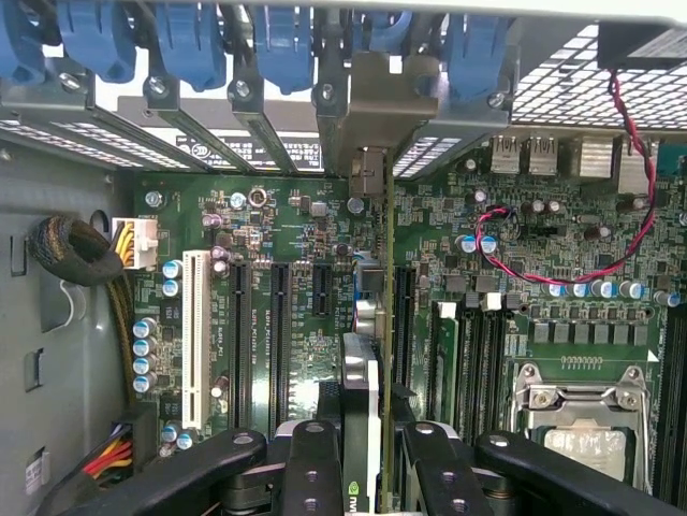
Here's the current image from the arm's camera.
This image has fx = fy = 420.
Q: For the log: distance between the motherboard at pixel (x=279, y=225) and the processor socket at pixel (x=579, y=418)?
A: 183 mm
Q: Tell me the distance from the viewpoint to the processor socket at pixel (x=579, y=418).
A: 216 mm
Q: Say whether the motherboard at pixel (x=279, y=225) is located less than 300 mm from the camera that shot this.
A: Yes
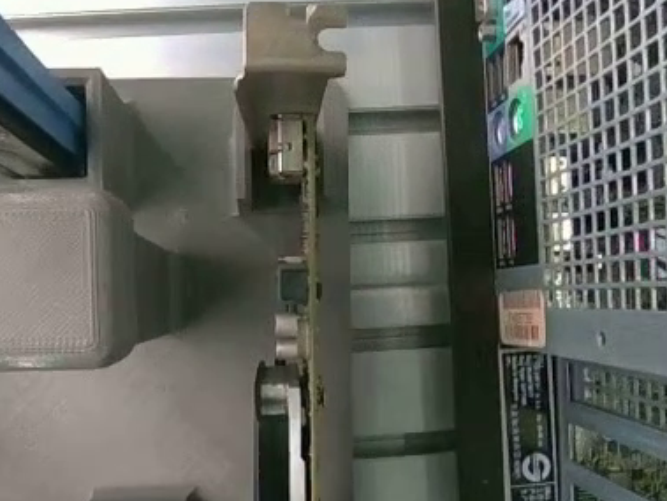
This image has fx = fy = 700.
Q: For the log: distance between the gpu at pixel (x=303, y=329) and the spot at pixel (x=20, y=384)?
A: 126 mm
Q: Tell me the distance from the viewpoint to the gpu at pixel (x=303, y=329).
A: 172 mm
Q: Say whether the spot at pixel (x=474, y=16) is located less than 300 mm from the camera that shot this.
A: Yes
